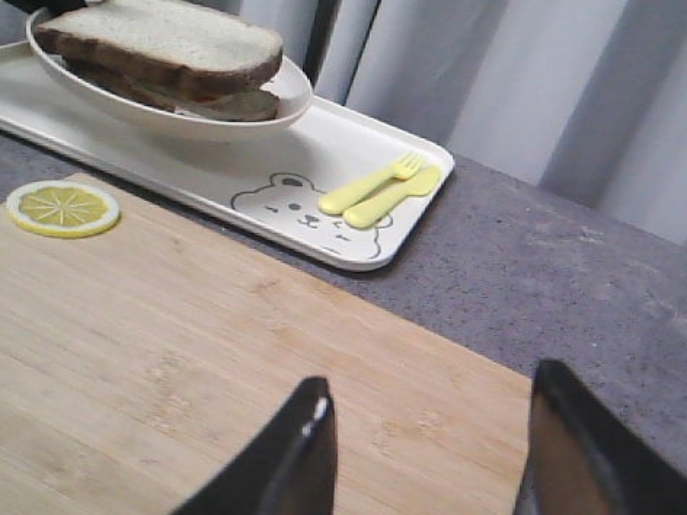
Question: Suppose the sandwich were carried across to the other side of the gripper. Would the gripper then be to the left of it, as the camera sees it?
Answer: yes

Question: If you had to nudge the sandwich into the gripper's reach, which direction, left or right, in the camera frame would you nudge it?
Answer: right

